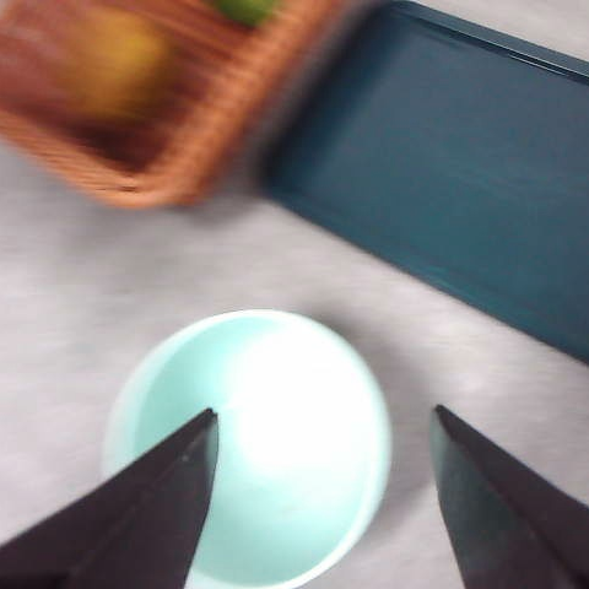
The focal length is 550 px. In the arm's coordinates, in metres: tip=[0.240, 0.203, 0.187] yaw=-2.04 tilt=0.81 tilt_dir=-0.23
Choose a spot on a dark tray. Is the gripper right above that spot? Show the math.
Dark tray: at (508, 184)
Spot straight below the gripper: (402, 486)
Gap right in the image ≈ 0.067 m
Gap up in the image ≈ 0.157 m
Image right, in the arm's axes = (cos(yaw), sin(yaw)) = (cos(-2.04), sin(-2.04)) = (-0.452, -0.892)
Image up, in the arm's axes = (-sin(yaw), cos(yaw)) = (0.892, -0.452)
Move = gap right × image right + gap up × image up = 0.067 × (-0.452, -0.892) + 0.157 × (0.892, -0.452) = (0.110, -0.131) m
Target = tip + move = (0.240, 0.203) + (0.110, -0.131) = (0.350, 0.072) m
Length of the move = √(0.110² + (-0.131)²) = 0.171 m
Lined up (within 0.02 m)? 0.171 ≥ 0.02, so no
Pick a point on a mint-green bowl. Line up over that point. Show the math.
Mint-green bowl: at (248, 448)
Spot straight below the gripper: (402, 486)
Gap right in the image ≈ -0.079 m
Gap up in the image ≈ 0.018 m
Image right, in the arm's axes = (cos(yaw), sin(yaw)) = (cos(-2.04), sin(-2.04)) = (-0.452, -0.892)
Image up, in the arm's axes = (-sin(yaw), cos(yaw)) = (0.892, -0.452)
Move = gap right × image right + gap up × image up = -0.079 × (-0.452, -0.892) + 0.018 × (0.892, -0.452) = (0.052, 0.062) m
Target = tip + move = (0.240, 0.203) + (0.052, 0.062) = (0.292, 0.265) m
Length of the move = √(0.052² + 0.062²) = 0.081 m
Lined up before moving (within 0.02 m)? 0.081 ≥ 0.02, so no
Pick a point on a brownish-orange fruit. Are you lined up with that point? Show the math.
Brownish-orange fruit: at (117, 63)
Spot straight below the gripper: (402, 486)
Gap right in the image ≈ -0.147 m
Gap up in the image ≈ 0.227 m
Image right, in the arm's axes = (cos(yaw), sin(yaw)) = (cos(-2.04), sin(-2.04)) = (-0.452, -0.892)
Image up, in the arm's axes = (-sin(yaw), cos(yaw)) = (0.892, -0.452)
Move = gap right × image right + gap up × image up = -0.147 × (-0.452, -0.892) + 0.227 × (0.892, -0.452) = (0.269, 0.029) m
Target = tip + move = (0.240, 0.203) + (0.269, 0.029) = (0.509, 0.232) m
Length of the move = √(0.269² + 0.029²) = 0.271 m
Lined up (within 0.02 m)? 0.271 ≥ 0.02, so no
